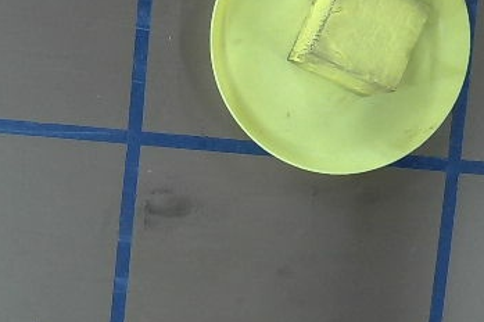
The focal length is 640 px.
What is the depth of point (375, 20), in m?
0.399
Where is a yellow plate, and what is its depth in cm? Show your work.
Location: (319, 126)
Endpoints: (211, 39), (469, 39)
Apparent span = 469 - 211 = 258 px
Real span ~ 18.2 cm
Depth = focal length * real span / apparent span = 640 * 18.2 / 258 = 45.1 cm
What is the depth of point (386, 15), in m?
0.400
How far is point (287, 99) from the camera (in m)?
0.460
